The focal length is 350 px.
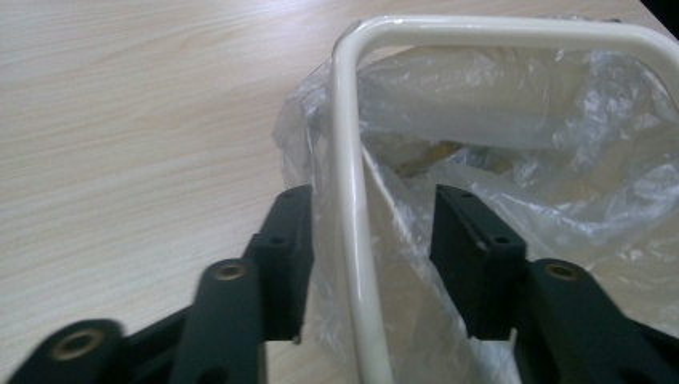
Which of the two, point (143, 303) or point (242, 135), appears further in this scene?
point (242, 135)

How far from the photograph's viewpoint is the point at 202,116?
282 mm

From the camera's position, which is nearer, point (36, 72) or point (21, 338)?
point (21, 338)

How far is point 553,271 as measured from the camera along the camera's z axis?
6.9cm

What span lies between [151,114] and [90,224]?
0.095 meters

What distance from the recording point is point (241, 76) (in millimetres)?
304

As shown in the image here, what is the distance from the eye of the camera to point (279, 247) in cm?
7.3

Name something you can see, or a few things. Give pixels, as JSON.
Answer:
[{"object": "bag film", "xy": [562, 144]}]

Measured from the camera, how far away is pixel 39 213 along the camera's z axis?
23.2 cm

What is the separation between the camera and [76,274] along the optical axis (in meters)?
0.222

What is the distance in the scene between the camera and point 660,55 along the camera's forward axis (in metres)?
0.161

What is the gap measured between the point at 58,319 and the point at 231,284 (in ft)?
0.716

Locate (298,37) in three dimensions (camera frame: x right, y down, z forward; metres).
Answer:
(-0.039, -0.149, 0.333)

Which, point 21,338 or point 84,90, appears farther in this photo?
point 84,90

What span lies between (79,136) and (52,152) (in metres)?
0.020

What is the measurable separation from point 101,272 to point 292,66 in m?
0.222

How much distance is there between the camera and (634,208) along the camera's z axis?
0.170 meters

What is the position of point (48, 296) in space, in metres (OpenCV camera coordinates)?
(-0.181, 0.065, 0.214)
